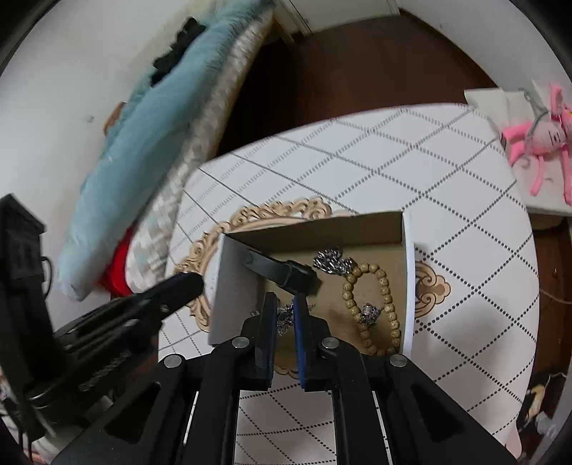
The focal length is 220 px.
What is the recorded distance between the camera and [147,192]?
17.34 inches

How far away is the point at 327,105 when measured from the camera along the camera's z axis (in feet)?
2.99

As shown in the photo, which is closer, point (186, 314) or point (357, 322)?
point (357, 322)

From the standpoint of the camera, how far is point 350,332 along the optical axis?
0.653 ft

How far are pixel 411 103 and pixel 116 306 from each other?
109.9cm

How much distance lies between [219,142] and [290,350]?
597 mm

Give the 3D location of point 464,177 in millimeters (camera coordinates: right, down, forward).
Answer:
(200, -73, 177)

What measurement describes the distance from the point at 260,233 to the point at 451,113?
301 millimetres

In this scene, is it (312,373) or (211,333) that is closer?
(312,373)

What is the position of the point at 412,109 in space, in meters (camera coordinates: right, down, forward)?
(0.177, -0.186, 0.227)

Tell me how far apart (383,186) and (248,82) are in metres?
1.71

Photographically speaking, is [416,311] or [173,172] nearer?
[416,311]

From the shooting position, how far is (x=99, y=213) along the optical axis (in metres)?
0.37

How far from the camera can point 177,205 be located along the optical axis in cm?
46.2

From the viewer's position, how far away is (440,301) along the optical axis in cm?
16.5

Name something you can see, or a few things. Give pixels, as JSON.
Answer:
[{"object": "black watch band", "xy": [282, 271]}, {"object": "tan bead bracelet", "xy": [384, 297]}, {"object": "silver chain", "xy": [330, 263]}, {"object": "small silver trinket", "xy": [284, 318]}]

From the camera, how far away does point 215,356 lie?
68mm

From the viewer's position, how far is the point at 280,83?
45.96 inches
